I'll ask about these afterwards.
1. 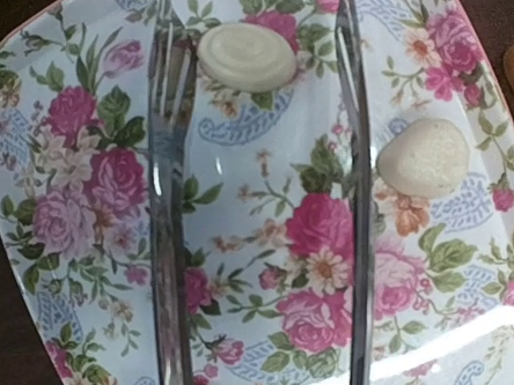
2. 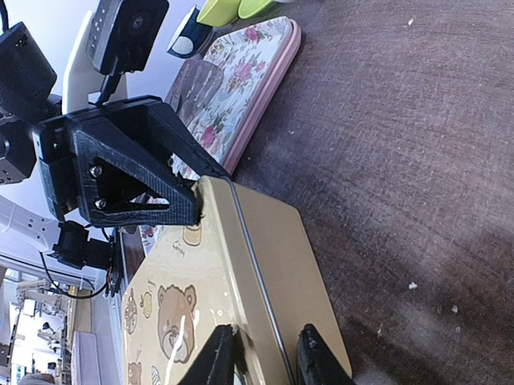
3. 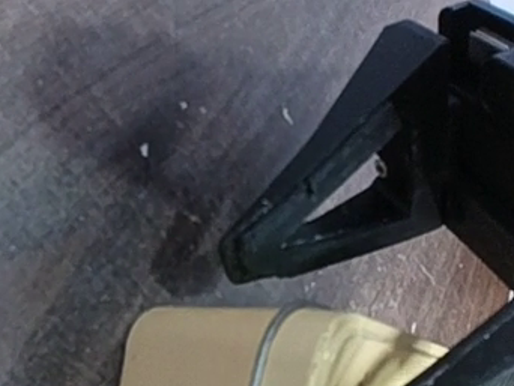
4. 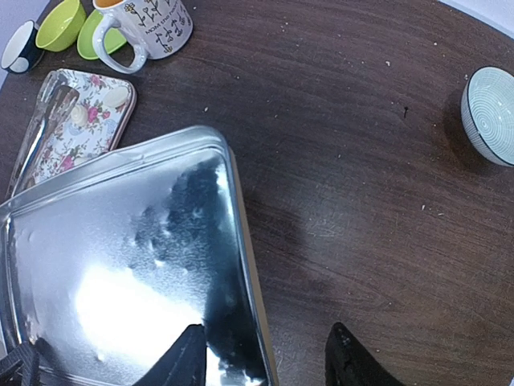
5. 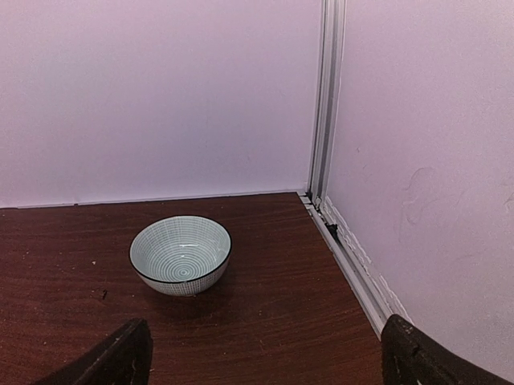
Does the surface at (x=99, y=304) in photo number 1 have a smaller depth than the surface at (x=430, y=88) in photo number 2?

no

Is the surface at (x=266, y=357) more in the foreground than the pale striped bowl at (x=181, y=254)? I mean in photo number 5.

yes

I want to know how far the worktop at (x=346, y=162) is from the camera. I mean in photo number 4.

0.274 meters

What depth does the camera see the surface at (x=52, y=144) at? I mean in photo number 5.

0.392 meters

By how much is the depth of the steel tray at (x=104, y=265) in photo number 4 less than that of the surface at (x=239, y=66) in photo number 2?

0.181 meters

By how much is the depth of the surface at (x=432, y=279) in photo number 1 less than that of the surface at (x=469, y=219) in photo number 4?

0.102 meters

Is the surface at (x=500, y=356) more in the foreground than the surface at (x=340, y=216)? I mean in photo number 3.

yes

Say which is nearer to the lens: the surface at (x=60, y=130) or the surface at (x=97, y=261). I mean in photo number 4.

the surface at (x=97, y=261)

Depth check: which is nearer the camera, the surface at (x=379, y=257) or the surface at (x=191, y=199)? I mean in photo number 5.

the surface at (x=379, y=257)

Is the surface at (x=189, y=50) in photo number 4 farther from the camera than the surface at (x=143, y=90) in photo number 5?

no

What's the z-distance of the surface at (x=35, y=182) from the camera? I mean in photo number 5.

0.416 meters

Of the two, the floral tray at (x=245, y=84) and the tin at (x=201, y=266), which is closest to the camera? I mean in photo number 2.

the tin

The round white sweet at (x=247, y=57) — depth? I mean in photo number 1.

0.138 meters

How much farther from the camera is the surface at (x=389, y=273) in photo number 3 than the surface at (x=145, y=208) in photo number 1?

0.073 meters

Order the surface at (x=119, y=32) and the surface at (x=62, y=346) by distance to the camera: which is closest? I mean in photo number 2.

the surface at (x=119, y=32)

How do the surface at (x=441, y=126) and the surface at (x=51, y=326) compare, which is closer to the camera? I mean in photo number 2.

the surface at (x=441, y=126)

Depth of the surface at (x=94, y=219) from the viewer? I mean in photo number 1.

0.158 meters

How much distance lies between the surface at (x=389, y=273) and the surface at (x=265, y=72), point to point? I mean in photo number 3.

0.109 meters

